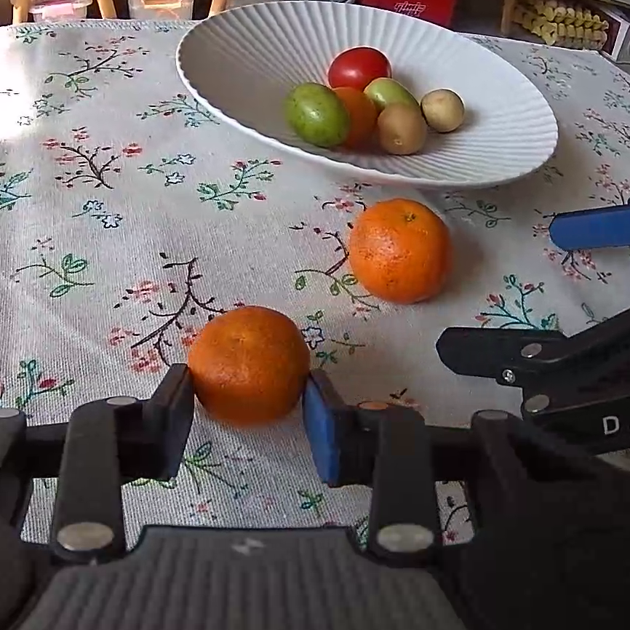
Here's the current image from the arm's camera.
(1) The small orange fruit seen at (249, 362) is staying where it is; to get the green fruit seen at (318, 116) there, must it go farther from the camera or closer to it?
Solution: closer
(2) To bring the small orange fruit seen at (249, 362) over to the green fruit seen at (318, 116), does the robot need to move it down or up in the image?
Solution: up
(3) is the green fruit seen at (318, 116) narrow enough for a gripper opening of 0.6 inches?
Solution: No
